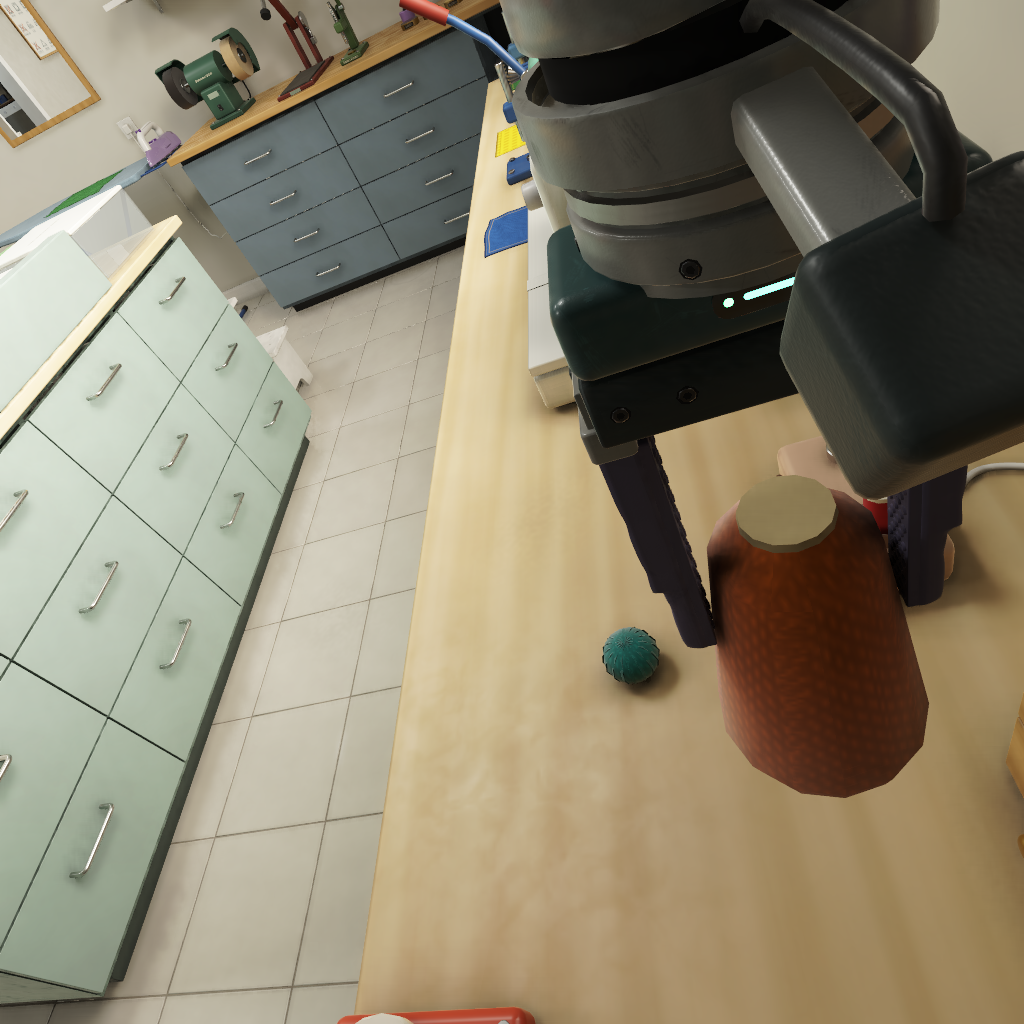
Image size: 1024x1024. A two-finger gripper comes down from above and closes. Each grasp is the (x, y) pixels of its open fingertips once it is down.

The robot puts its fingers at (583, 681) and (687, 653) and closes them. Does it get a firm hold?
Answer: Yes

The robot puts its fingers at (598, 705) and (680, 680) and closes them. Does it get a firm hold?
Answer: No

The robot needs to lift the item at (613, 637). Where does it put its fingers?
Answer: [[598, 682], [672, 646]]

